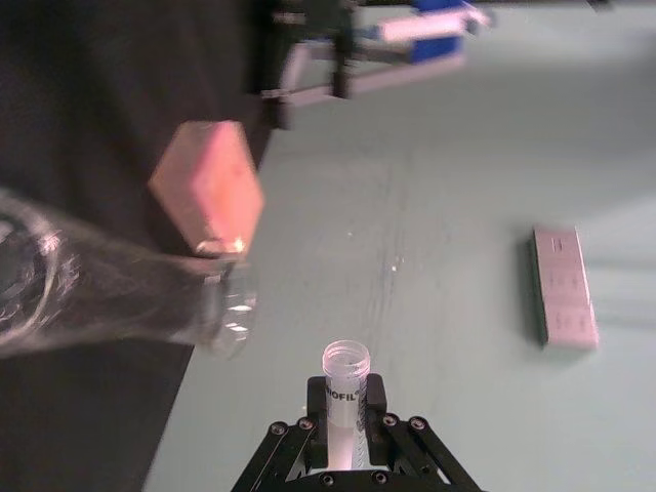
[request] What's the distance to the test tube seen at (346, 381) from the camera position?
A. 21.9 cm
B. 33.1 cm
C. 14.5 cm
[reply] C.
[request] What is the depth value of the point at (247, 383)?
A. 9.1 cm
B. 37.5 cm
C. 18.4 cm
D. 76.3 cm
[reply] D.
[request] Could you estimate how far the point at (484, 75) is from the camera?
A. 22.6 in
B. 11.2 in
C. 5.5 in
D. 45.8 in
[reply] D.
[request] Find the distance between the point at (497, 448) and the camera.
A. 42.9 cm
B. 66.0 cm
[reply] B.
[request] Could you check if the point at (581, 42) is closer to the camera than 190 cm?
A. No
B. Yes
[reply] B.
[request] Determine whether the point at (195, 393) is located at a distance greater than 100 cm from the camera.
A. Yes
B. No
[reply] B.
